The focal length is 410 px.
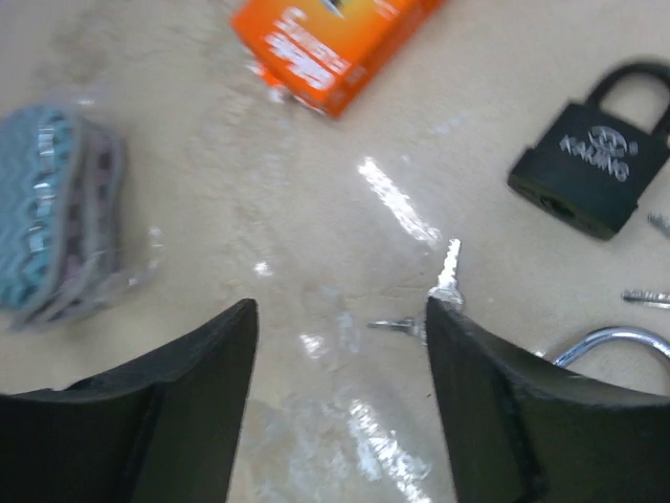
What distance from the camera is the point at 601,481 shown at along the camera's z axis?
0.053m

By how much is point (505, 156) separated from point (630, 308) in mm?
99

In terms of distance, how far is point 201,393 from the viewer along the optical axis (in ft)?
0.304

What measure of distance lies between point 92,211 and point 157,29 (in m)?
0.162

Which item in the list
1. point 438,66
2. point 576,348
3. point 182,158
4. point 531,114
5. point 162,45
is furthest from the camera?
point 162,45

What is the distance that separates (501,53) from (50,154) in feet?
0.962

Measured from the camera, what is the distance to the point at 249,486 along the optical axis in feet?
0.816

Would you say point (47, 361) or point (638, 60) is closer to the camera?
point (638, 60)

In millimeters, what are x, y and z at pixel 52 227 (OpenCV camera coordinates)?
(-188, -19, 263)

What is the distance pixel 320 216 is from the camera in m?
0.259

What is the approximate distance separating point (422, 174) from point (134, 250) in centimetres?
21.6

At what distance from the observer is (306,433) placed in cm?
24.2

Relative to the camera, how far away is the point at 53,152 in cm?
27.1

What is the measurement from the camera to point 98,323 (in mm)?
307

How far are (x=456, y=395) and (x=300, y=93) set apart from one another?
0.207 meters

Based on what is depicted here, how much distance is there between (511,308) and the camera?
215 millimetres

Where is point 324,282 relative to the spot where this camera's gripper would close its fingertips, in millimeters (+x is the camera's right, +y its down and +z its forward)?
(-10, -3, 102)

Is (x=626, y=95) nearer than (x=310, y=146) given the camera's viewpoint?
Yes

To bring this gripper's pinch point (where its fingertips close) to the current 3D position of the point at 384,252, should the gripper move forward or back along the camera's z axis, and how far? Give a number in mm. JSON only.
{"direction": "forward", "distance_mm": 93}

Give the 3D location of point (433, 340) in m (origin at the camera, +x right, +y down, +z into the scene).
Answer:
(0.029, 0.026, 0.132)

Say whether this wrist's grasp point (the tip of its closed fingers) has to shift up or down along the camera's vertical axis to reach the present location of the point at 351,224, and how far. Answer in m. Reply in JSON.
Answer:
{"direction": "up", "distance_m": 0.038}

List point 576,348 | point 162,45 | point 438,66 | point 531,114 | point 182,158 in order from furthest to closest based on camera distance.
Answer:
point 162,45
point 182,158
point 438,66
point 531,114
point 576,348

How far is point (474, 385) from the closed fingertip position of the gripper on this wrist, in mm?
66

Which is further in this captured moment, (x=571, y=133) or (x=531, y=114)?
(x=531, y=114)

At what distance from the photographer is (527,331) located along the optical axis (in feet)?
0.692

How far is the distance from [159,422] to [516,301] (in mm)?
189

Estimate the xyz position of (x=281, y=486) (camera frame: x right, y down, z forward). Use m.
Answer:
(-0.037, 0.135, 0.242)
